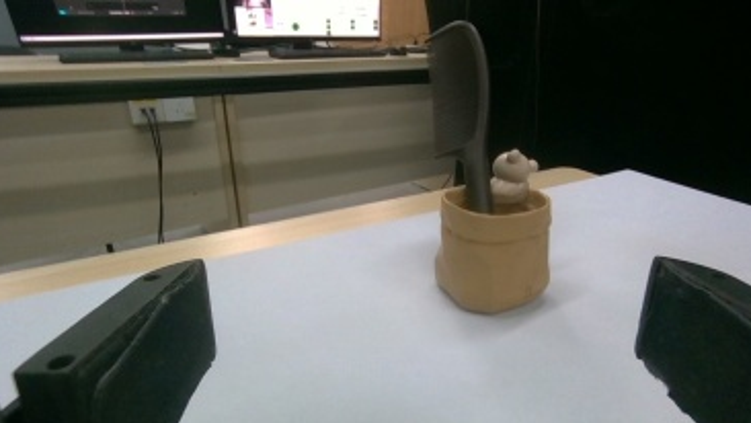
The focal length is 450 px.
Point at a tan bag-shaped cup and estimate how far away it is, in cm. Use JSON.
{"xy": [493, 255], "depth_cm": 29.5}
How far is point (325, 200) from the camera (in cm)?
165.3
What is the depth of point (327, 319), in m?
0.310
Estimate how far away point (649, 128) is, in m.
1.049
